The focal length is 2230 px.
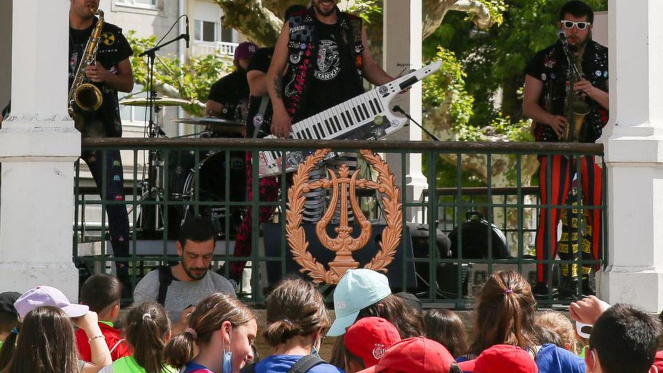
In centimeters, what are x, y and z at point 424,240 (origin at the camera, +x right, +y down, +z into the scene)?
(70, 40, 1675)

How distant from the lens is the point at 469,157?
36.8 metres

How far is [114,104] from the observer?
15327 mm

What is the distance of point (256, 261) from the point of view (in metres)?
14.1

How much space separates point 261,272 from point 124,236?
0.96 m

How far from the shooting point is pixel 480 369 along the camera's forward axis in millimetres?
8367

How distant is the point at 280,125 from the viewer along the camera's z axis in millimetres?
15143

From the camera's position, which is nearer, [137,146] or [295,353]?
[295,353]

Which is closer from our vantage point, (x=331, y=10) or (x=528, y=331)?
(x=528, y=331)

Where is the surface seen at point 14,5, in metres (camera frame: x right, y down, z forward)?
(-1.98, -1.13, 13.91)

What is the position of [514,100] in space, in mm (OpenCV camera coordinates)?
(3772, -1764, 45836)

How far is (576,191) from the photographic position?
49.2ft

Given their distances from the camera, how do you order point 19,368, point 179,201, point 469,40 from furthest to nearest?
point 469,40 → point 179,201 → point 19,368

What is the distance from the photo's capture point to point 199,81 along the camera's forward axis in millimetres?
44283

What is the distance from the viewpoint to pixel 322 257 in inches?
562

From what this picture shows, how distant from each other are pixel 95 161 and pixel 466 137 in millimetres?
26194

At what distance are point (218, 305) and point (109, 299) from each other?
7.69ft

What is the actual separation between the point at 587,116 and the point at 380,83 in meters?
1.45

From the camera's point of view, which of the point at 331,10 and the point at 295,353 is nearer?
the point at 295,353

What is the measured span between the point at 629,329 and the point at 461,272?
6745 mm

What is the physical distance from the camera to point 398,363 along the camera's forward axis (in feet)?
24.8

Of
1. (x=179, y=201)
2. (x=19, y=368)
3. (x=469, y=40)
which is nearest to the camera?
(x=19, y=368)

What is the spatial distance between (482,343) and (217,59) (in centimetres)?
4266
